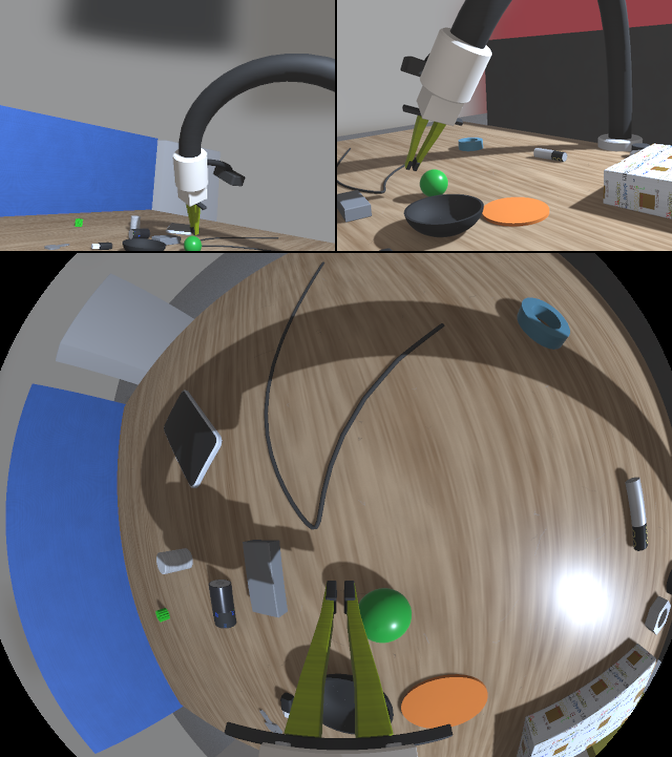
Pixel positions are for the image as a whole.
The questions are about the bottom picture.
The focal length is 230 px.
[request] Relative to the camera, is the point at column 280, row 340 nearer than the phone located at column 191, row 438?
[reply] Yes.
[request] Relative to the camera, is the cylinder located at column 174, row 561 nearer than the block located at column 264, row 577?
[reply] No.
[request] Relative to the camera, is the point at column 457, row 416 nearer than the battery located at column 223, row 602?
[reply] Yes.
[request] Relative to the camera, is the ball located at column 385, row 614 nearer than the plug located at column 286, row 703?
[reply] Yes.
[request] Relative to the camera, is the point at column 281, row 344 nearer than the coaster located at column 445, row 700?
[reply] No.
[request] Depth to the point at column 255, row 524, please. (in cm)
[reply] Maybe 20.4 cm.
